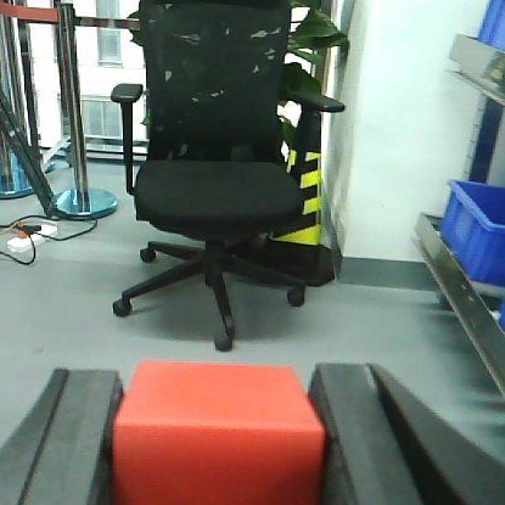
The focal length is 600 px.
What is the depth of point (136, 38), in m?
2.42
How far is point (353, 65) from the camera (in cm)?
207.6
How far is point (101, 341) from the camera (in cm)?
178.4
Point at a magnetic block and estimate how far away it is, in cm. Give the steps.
Pixel: (218, 444)
Opposite edges: (113, 458), (321, 458)
Apparent span = 321 - 113 = 208 px
True span ≈ 3.1 cm
Depth = focal length × true span / apparent span = 600 × 3.1 / 208 = 8.9 cm
